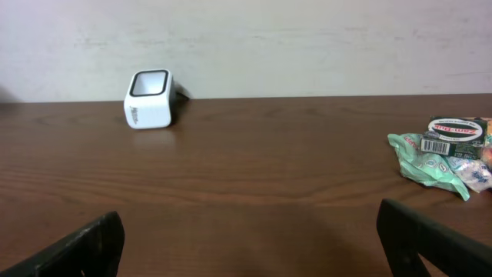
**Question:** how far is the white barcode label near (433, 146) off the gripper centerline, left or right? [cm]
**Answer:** For the white barcode label near (433, 146): 25.4 cm to the right.

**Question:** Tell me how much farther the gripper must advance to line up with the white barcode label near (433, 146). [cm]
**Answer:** 22.8 cm along the approach axis.

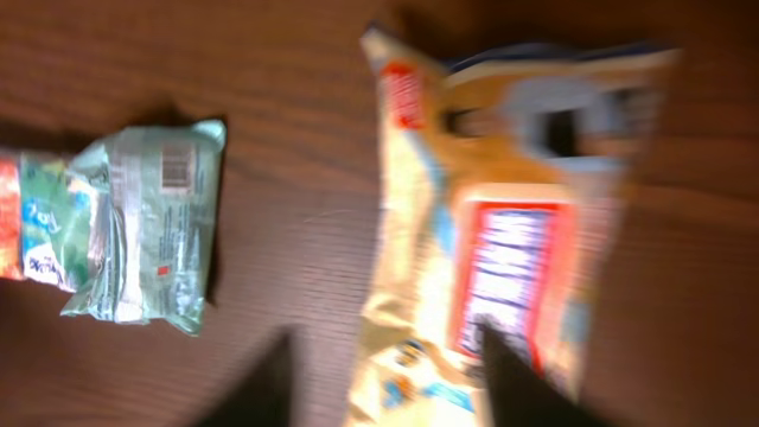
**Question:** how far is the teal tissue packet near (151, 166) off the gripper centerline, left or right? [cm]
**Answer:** For the teal tissue packet near (151, 166): 11.3 cm to the left.

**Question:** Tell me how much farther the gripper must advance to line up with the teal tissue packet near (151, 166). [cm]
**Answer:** 11.0 cm along the approach axis.

